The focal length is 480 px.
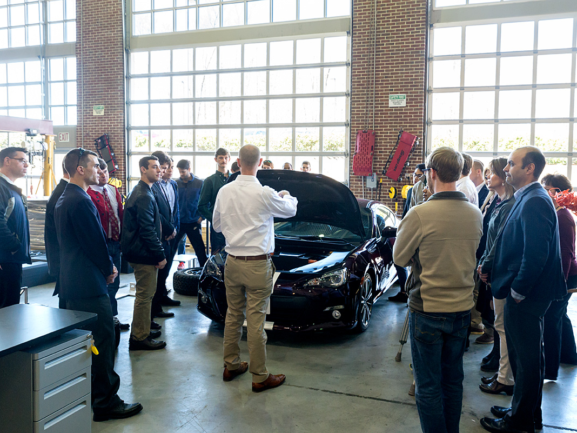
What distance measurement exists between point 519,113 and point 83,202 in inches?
372

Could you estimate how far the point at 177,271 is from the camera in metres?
6.80

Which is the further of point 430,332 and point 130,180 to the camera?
point 130,180

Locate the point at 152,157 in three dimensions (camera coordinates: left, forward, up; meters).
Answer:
(1.28, 4.49, 0.56)

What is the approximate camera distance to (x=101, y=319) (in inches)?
124

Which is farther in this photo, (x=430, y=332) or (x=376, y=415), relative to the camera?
(x=376, y=415)

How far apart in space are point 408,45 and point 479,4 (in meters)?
1.58

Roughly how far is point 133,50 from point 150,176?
942cm

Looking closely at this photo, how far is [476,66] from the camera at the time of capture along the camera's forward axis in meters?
10.2

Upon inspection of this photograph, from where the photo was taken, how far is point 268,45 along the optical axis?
11.4 metres

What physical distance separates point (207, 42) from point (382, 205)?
24.1 feet

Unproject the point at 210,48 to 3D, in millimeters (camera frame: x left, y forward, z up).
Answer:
(1916, 11866, 4134)

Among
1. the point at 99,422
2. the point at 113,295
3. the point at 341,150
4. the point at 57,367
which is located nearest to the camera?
the point at 57,367

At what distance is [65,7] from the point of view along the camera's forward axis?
13.2m

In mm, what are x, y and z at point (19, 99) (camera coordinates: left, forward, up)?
(7869, 13893, 3425)

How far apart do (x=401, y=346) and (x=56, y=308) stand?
114 inches

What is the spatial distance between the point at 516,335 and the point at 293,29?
9595 mm

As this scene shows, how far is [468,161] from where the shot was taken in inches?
180

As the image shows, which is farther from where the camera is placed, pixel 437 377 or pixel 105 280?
pixel 105 280

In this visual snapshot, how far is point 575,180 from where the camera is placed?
9847 millimetres

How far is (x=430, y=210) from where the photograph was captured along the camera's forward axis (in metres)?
2.53

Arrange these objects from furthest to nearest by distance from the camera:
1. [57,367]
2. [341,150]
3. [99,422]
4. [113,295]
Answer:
1. [341,150]
2. [113,295]
3. [99,422]
4. [57,367]

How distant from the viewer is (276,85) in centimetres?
1142
